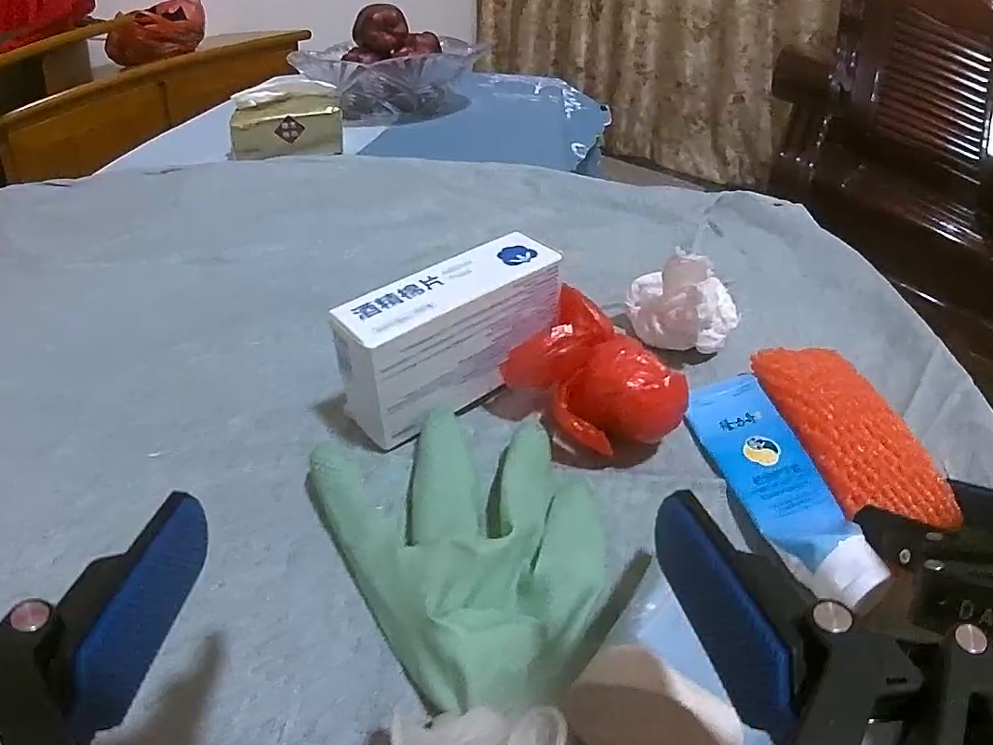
which one is more distant the paper cup at <652, 712> or the green glove at <476, 554> -> the green glove
Which object, the tissue box at <285, 126> or the white box at <448, 331>, has more distance to the camera? -> the tissue box
I'd like the real length of the white box at <448, 331>, please. -> 10.5 centimetres
What's the grasp width for the white box at <448, 331>? -> 6.5 centimetres
The grey cloth-covered table at <75, 349> vs the fruit bowl at <391, 70>, which is nearer the lens? -> the grey cloth-covered table
